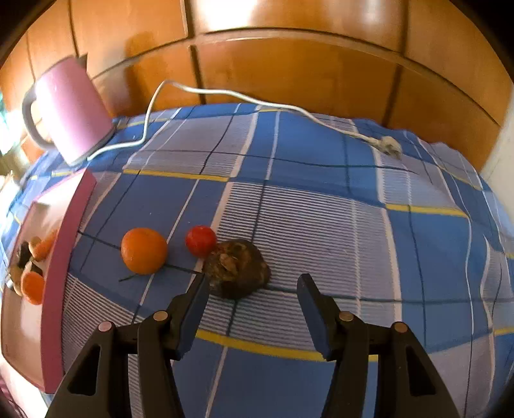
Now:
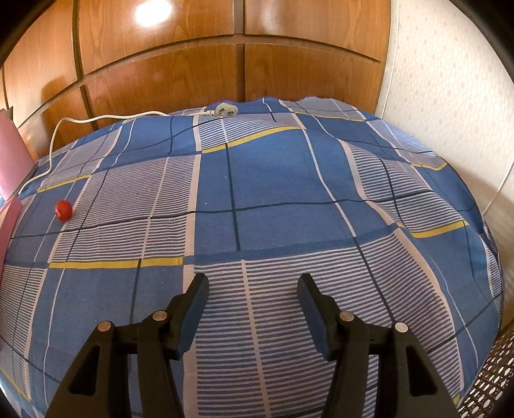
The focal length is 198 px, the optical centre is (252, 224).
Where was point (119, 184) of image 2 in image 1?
[292, 219]
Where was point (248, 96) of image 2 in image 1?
[393, 123]
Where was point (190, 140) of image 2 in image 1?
[371, 182]
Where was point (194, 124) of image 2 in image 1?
[377, 163]
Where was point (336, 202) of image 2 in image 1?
[471, 301]
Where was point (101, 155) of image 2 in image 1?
[233, 149]
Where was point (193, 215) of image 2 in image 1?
[400, 306]
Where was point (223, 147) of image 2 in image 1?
[406, 209]
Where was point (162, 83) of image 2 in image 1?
[307, 75]
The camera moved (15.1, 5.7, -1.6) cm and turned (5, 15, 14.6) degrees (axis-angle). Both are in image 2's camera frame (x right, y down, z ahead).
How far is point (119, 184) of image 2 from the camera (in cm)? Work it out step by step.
Match in image 1: (292, 219)
Lens distortion: too large to triangulate
Estimated depth ≈ 19.7 cm
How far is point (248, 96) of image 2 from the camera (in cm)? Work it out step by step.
Match in image 1: (393, 123)
Lens distortion: too large to triangulate
Estimated depth ≈ 38.0 cm
